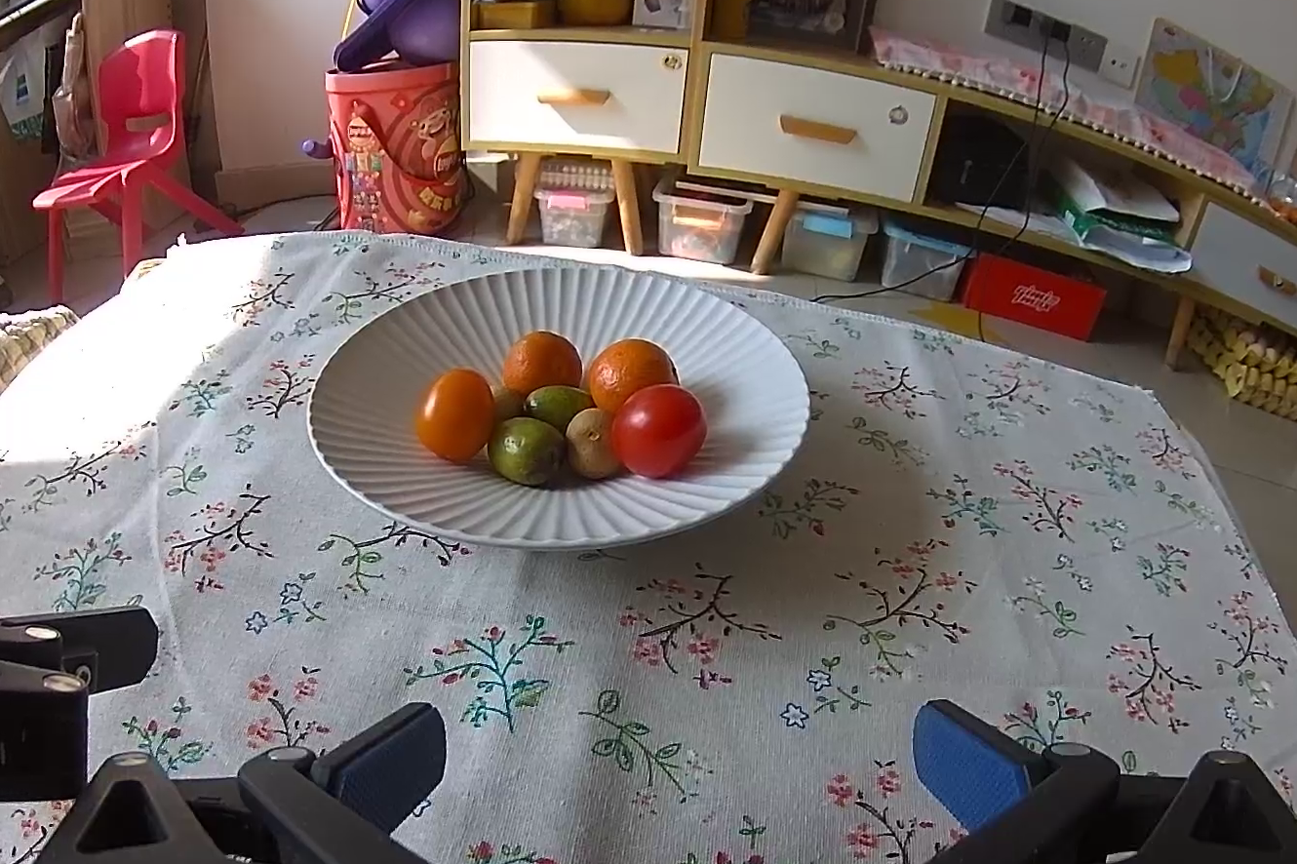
Operator: Which one is less deep in the scene, the red tomato seen at (658, 430) or the white ribbed plate seen at (373, 365)? Answer in a sentence.
Robot: Comparing the red tomato seen at (658, 430) and the white ribbed plate seen at (373, 365), the smaller distance from the camera belongs to the red tomato.
Operator: The red tomato seen at (658, 430): how wide? Answer in a sentence.
Robot: In reality, the red tomato seen at (658, 430) is 1.5 inches wide.
Operator: Roughly how far is the orange persimmon-like fruit seen at (453, 413) from the kiwi seen at (593, 443) in the actual scene? Answer in a sentence.
Robot: The segment joining the orange persimmon-like fruit seen at (453, 413) and the kiwi seen at (593, 443) has a length of 2.3 inches.
